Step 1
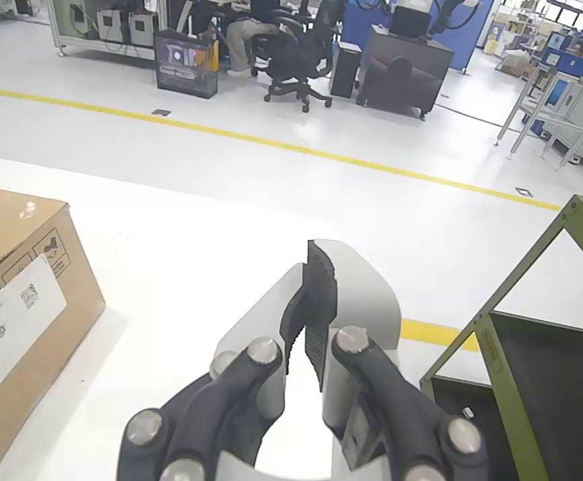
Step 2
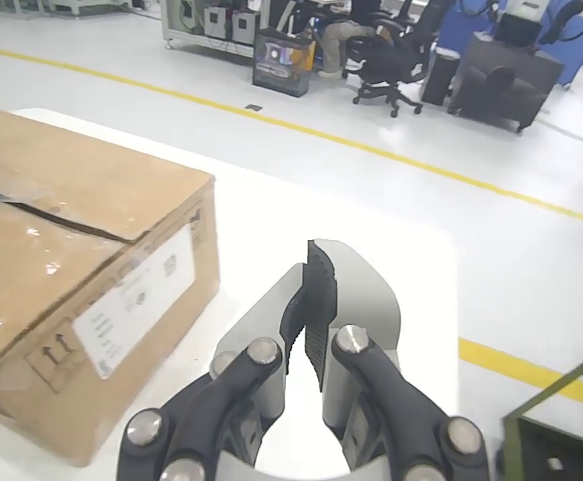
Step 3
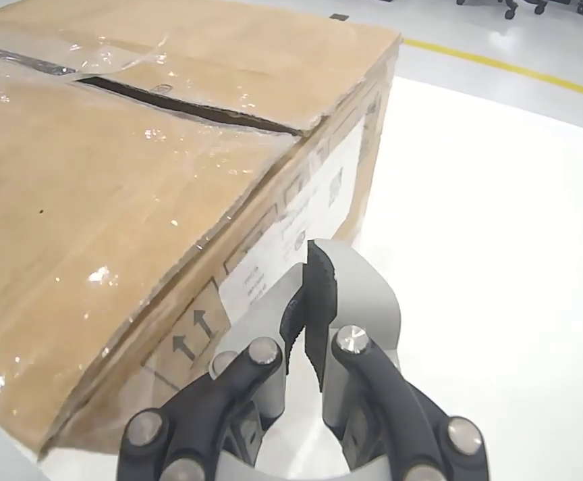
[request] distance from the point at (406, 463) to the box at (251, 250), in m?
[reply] Approximately 0.09 meters.
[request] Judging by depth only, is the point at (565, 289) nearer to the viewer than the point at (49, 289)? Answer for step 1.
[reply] Nope.
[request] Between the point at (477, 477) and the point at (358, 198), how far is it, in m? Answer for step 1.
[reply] Approximately 2.02 meters.
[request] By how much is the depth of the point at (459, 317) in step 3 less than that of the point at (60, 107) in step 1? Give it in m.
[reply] 2.07 meters.
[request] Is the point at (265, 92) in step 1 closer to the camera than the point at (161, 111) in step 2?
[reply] Nope.
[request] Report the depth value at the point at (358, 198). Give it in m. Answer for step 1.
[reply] Approximately 2.03 meters.
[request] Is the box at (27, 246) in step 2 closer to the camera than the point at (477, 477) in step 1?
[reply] Nope.
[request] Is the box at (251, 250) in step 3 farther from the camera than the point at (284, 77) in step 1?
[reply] Nope.
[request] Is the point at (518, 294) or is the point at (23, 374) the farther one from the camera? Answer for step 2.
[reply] The point at (518, 294).
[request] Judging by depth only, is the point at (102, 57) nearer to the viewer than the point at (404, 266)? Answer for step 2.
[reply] Nope.
